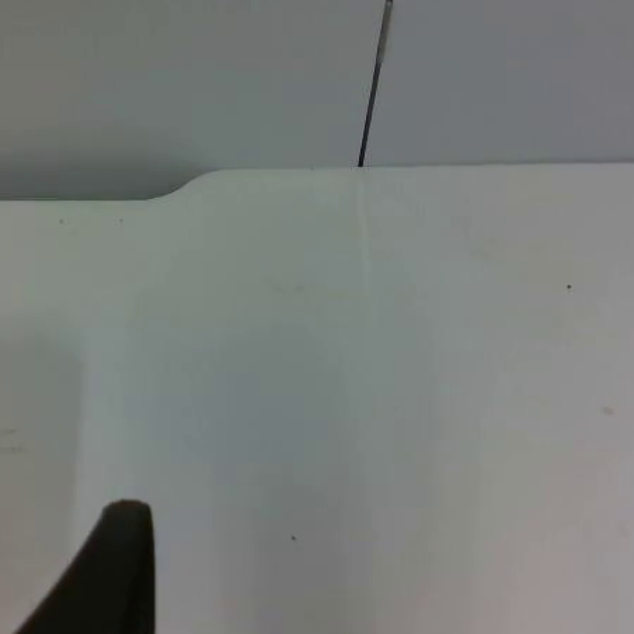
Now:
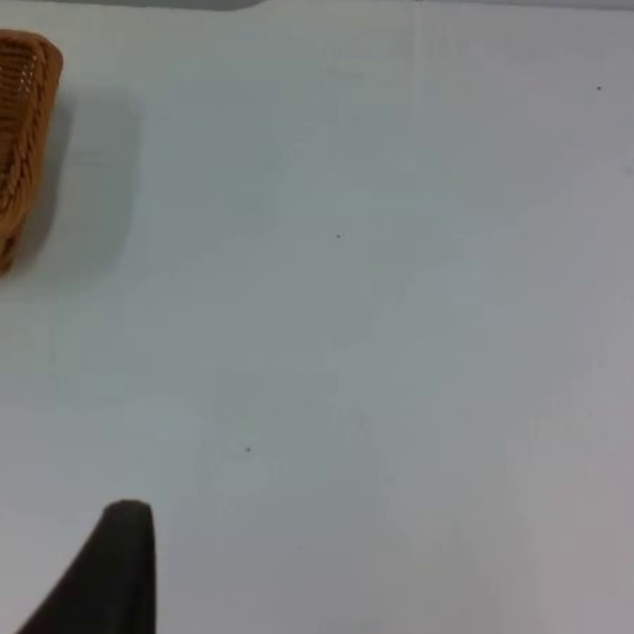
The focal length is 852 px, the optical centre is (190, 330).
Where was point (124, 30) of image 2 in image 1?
[24, 229]
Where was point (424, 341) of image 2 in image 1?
out of view
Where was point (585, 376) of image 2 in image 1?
out of view
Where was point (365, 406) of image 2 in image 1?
out of view
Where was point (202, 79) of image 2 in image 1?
[117, 304]
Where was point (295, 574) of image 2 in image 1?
out of view
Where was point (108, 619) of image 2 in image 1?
on the gripper
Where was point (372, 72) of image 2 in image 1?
[311, 282]
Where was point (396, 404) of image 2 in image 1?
out of view
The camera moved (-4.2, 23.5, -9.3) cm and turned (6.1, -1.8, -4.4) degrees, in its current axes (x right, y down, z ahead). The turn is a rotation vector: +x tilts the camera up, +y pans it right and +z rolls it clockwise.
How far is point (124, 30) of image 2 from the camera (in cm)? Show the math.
Same point in image 1: (24, 229)
Lens distortion: small
With the camera's turn undone = (24, 229) rotated by (-6.1, 1.8, 4.4) degrees = (57, 309)
Disparity in y = 309 - 30 = 279 px
Pixels from centre = 309 - 330 = -21 px
Depth = (focal length * move down - pixels from centre * move ahead) / disparity = (852 * 23.5 - (-21) * (-9.3)) / 279 = (20022 - 195.3) / 279 = 19826.7 / 279 = 71.1 cm
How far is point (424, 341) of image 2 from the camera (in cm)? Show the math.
Same point in image 1: out of view, so can't triangulate
Estimated depth ~ 48.2 cm
